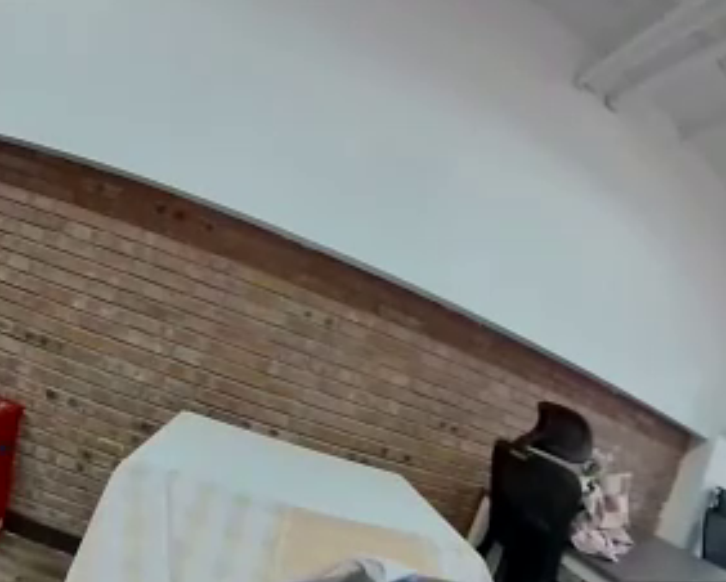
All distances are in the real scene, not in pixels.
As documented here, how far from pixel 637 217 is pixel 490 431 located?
53.20 inches

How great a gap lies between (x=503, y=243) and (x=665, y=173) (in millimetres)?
1312

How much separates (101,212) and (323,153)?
82.3 centimetres

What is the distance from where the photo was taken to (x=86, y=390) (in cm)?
120.4

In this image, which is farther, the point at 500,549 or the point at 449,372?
the point at 449,372

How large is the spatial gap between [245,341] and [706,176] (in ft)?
9.499

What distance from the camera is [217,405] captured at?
4.340 feet

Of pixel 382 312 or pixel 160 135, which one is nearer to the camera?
pixel 160 135

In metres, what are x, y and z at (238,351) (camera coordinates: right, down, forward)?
(-0.454, 0.209, 1.367)

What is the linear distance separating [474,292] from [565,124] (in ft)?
3.223

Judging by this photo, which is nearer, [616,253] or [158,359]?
[158,359]

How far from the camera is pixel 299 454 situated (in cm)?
114.4

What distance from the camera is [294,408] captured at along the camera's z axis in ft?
4.577

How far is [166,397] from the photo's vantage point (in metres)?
1.277

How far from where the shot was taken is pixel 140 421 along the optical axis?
1.241m

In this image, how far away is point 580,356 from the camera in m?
1.617

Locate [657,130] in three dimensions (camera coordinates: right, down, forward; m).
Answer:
(1.677, -1.020, 1.947)

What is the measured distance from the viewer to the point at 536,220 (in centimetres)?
160.7

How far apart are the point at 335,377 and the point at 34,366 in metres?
1.133

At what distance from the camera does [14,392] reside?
112.6 cm

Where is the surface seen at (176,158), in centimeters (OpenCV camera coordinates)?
(-61.8, -46.3, 126.0)
